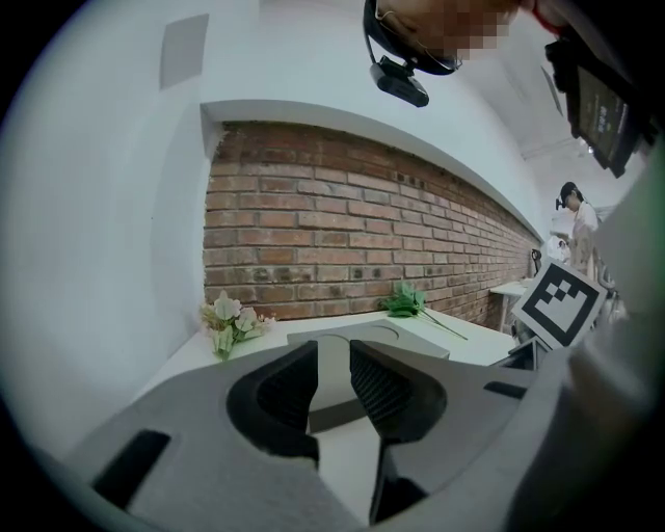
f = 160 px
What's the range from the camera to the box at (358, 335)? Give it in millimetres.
294 millimetres
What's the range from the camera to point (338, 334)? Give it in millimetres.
302 millimetres
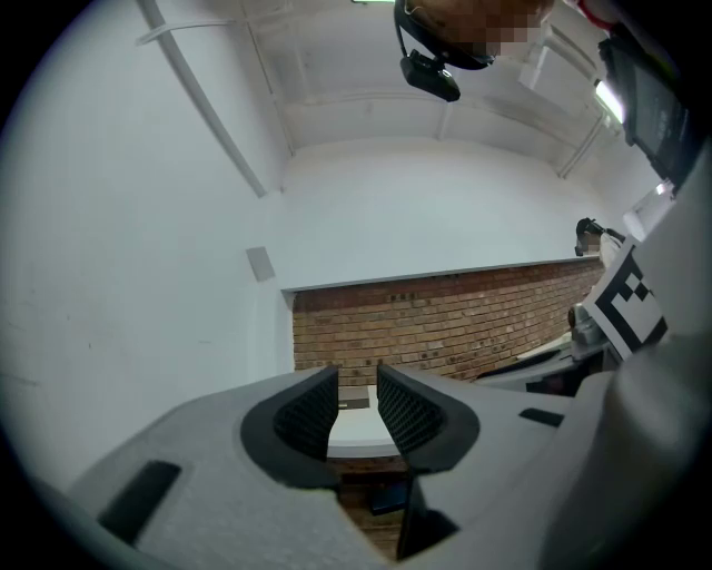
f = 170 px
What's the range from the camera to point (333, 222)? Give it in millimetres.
1196 millimetres
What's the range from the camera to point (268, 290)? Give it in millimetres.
1031 millimetres
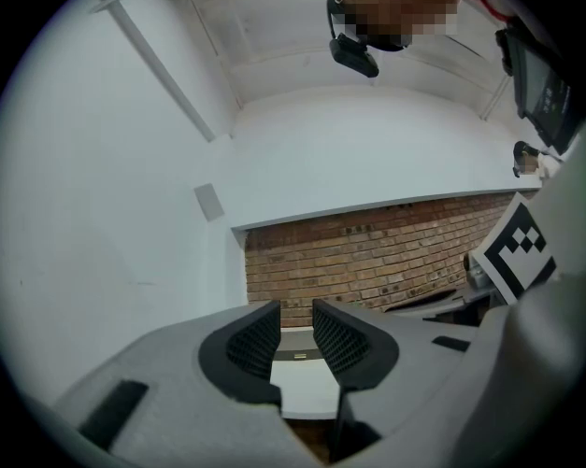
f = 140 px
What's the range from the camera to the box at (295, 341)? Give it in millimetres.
495 millimetres
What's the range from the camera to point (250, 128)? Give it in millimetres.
1161 millimetres
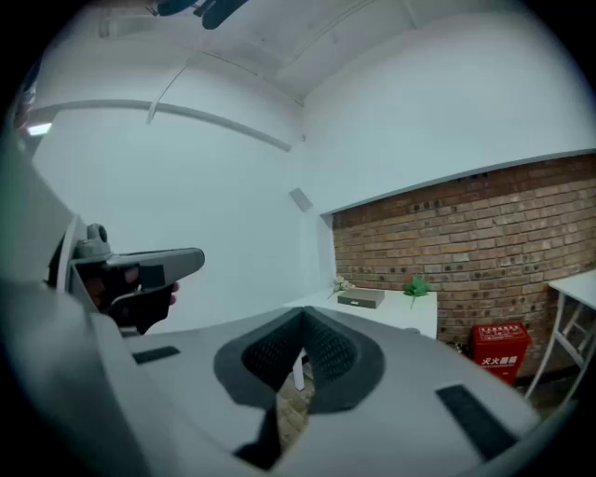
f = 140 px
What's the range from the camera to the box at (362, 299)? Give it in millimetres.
689 millimetres
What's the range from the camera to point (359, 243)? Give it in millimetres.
1103 millimetres
